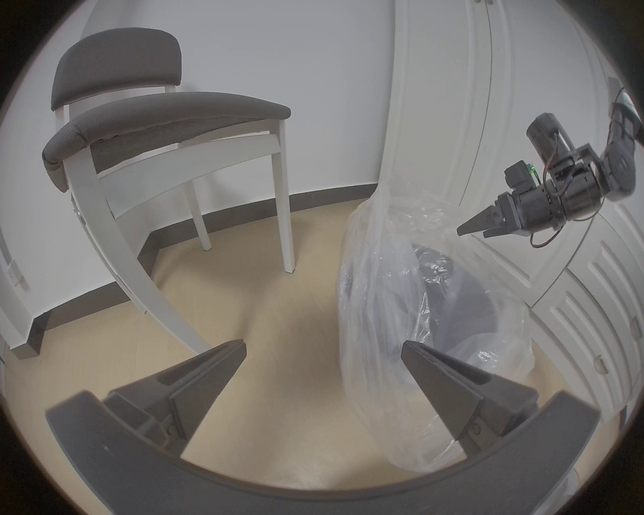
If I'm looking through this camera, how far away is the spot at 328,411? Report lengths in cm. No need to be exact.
26 centimetres
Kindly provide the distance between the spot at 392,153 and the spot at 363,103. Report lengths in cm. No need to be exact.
33 centimetres
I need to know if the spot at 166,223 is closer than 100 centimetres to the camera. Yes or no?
Yes
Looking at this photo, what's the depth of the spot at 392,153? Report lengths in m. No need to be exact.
0.65 metres
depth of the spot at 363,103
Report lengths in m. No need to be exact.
0.68 metres
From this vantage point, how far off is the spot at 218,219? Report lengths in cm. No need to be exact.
70 centimetres
